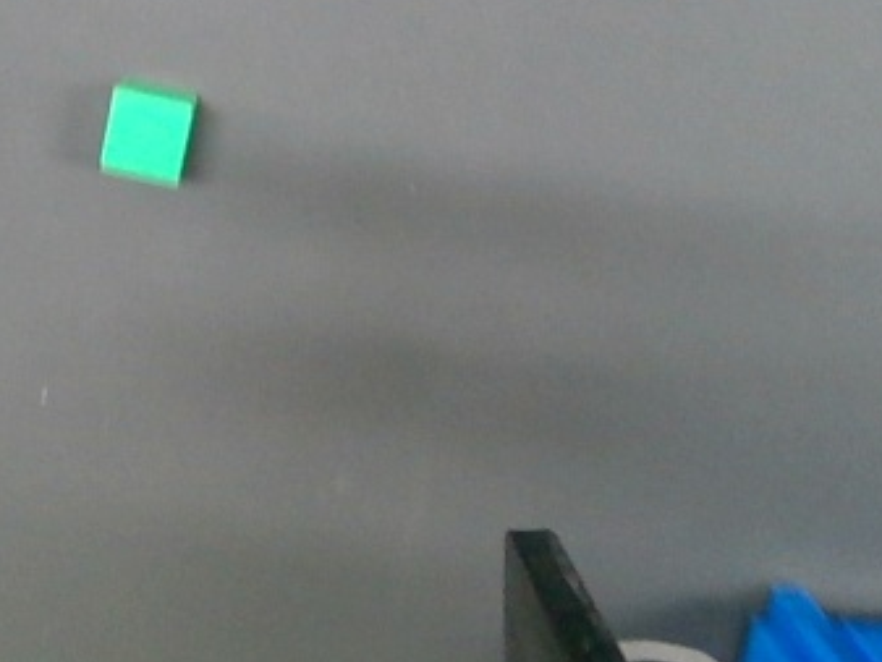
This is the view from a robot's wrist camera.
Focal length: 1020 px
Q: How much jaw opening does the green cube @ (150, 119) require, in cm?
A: 3.7 cm, roughly.
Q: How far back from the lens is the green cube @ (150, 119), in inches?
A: Depth: 17.5 in.
